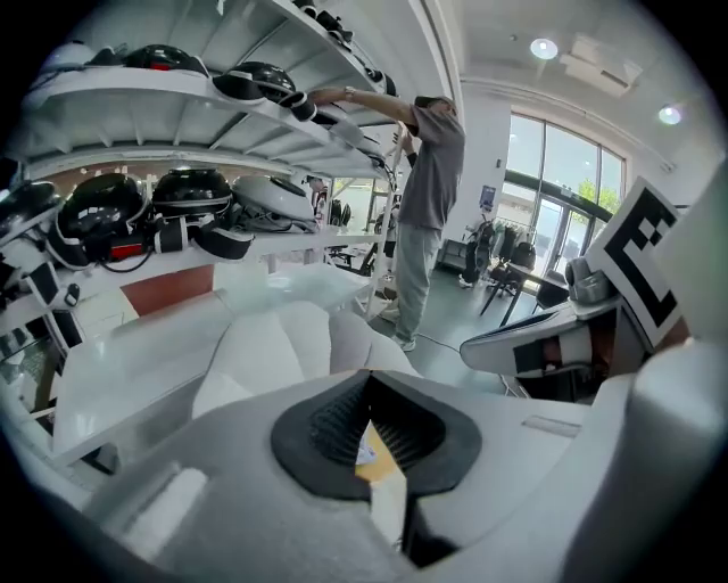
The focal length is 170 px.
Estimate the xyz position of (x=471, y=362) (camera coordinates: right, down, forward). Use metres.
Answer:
(0.092, 0.064, 0.130)

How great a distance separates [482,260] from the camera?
10.335 feet

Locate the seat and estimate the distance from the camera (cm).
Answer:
[273, 349], 47.3 cm

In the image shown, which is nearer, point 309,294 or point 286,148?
point 286,148

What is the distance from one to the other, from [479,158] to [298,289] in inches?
171.61

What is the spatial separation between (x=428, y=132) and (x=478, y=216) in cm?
338.1

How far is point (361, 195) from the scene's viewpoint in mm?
4309

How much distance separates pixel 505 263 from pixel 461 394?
13.864ft

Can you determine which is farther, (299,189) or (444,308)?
(444,308)

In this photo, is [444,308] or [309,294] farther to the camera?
[444,308]

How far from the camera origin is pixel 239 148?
610 mm

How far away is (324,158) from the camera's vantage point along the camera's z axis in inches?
30.81

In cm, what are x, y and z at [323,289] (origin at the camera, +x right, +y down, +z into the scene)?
(-27.5, 0.4, 108.3)

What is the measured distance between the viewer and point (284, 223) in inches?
23.26

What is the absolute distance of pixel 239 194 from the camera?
0.535 metres

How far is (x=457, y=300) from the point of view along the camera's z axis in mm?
2319

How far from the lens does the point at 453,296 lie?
7.944ft

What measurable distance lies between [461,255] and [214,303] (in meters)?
4.012
